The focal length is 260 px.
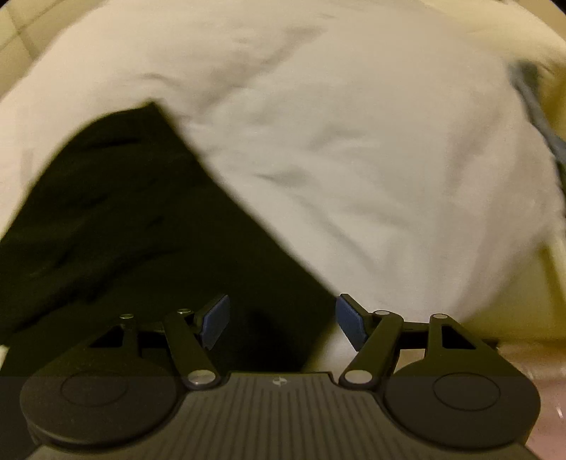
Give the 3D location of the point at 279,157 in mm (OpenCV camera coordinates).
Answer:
(-5, -87, 266)

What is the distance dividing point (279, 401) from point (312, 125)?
0.271 meters

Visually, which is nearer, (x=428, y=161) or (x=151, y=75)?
(x=428, y=161)

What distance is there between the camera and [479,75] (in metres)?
0.255

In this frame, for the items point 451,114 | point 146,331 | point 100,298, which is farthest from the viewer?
point 451,114

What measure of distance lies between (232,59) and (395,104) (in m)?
0.220

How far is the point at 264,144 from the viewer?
27.5 cm

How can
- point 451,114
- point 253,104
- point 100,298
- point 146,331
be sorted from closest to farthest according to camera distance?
point 146,331 < point 100,298 < point 451,114 < point 253,104

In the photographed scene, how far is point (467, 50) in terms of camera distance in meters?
0.283

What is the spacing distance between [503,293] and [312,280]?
0.208 metres

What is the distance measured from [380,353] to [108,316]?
19.9cm

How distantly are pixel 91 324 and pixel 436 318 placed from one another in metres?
0.234

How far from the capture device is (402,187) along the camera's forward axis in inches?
8.60

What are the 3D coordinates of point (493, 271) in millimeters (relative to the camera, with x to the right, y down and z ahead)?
(208, 30, 200)

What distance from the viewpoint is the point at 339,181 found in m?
0.240

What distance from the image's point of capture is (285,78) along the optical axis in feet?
0.941

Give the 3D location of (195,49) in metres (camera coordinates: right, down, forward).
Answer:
(-0.126, -0.272, 0.284)

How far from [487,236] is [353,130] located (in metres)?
0.172

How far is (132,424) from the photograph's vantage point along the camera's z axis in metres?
0.036

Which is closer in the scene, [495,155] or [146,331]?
[146,331]

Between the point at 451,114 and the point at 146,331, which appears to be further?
the point at 451,114

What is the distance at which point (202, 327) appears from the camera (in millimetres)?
90

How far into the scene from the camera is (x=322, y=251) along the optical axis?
228mm
